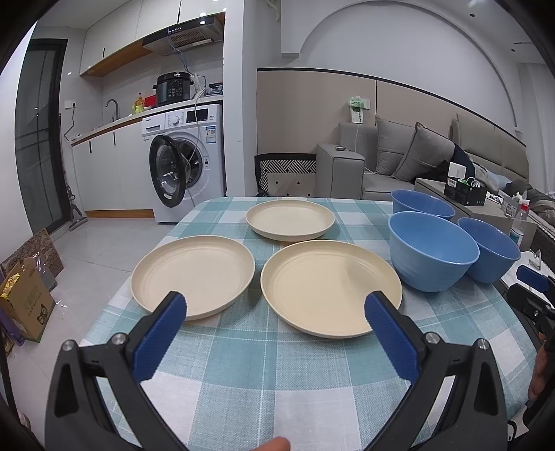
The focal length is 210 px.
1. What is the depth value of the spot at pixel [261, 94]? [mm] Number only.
1548
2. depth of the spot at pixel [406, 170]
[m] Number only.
1.27
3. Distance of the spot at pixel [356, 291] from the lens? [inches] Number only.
11
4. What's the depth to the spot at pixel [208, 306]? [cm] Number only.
26
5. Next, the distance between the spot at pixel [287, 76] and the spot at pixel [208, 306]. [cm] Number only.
185
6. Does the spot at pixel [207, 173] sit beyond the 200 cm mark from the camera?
Nope
